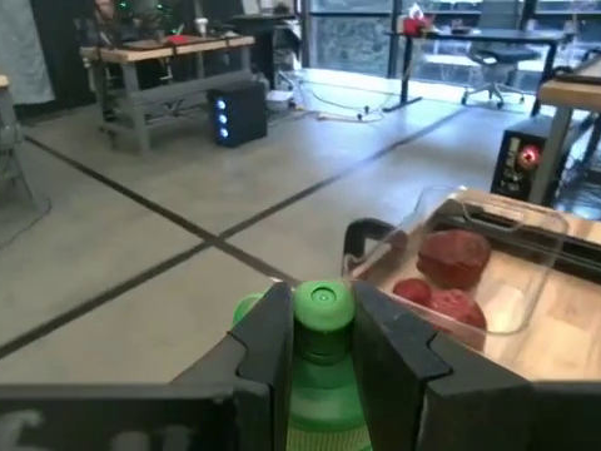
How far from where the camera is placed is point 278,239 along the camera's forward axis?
2.228 meters

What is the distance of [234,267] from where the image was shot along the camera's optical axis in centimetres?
202.5

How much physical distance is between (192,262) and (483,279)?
172.4cm

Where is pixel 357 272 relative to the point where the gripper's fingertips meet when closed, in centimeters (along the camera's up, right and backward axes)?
(-3.9, 6.6, -40.8)

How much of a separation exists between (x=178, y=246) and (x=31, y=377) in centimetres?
93.3

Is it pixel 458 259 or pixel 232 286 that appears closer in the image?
pixel 458 259

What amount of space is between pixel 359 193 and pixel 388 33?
252.1cm

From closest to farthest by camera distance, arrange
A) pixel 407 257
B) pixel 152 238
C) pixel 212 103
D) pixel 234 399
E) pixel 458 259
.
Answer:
pixel 234 399 → pixel 458 259 → pixel 407 257 → pixel 152 238 → pixel 212 103

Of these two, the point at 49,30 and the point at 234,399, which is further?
the point at 49,30

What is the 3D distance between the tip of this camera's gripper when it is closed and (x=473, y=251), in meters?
0.444

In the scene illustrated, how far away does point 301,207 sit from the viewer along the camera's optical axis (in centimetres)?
256.2

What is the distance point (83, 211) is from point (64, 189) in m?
0.455

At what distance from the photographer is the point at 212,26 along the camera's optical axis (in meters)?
3.543

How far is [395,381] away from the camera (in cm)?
7.7

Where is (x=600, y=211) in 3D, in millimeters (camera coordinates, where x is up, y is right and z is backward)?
(69, 1431, -1972)

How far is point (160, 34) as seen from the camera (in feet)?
11.292

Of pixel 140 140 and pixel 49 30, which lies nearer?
pixel 140 140

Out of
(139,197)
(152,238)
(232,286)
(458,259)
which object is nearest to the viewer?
(458,259)

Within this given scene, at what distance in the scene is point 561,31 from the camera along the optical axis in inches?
141.89

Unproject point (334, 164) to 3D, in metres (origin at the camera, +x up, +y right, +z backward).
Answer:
(0.468, 0.262, -3.147)

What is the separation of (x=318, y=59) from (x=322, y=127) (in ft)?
6.812

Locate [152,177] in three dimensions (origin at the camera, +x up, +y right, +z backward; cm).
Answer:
(36.4, -112.1, -301.8)

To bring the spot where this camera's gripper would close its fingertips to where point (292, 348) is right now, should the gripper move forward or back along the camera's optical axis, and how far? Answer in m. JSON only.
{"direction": "back", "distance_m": 0.023}

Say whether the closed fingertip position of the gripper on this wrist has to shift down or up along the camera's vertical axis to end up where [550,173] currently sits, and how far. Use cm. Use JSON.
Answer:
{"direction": "up", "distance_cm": 23.4}

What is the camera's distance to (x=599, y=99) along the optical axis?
4.865 ft

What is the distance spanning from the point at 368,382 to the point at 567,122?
1.869m

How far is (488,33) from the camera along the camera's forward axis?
3.829 metres
